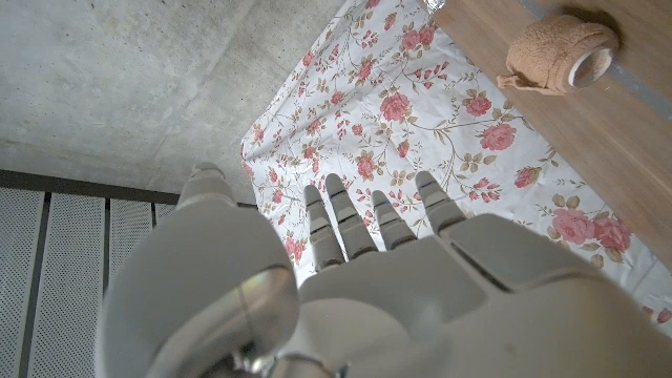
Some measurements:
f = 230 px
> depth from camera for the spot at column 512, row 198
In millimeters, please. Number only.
488
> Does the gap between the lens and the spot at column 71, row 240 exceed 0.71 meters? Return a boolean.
true
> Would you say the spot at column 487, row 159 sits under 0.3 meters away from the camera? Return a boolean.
false
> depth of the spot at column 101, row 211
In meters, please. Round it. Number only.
1.17
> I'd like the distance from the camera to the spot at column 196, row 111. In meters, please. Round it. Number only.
1.12
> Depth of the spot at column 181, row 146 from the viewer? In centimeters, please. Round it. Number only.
125
